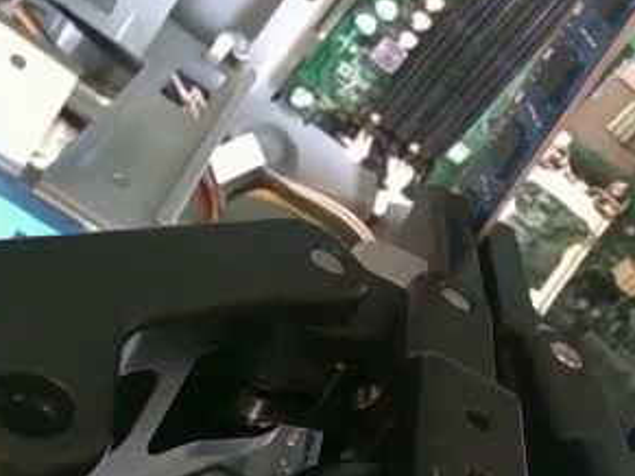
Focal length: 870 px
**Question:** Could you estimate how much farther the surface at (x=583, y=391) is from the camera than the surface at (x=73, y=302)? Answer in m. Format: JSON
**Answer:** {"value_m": 0.023}

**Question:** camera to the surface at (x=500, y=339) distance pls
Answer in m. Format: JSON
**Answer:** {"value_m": 0.120}

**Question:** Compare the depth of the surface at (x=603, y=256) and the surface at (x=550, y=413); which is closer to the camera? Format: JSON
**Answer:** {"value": "surface at (x=550, y=413)"}

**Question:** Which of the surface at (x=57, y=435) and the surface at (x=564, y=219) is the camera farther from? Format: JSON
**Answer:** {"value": "surface at (x=564, y=219)"}

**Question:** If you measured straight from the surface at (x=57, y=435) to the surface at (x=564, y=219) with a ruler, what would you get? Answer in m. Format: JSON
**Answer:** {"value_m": 0.328}

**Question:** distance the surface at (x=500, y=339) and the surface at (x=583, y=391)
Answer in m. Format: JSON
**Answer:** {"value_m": 0.016}

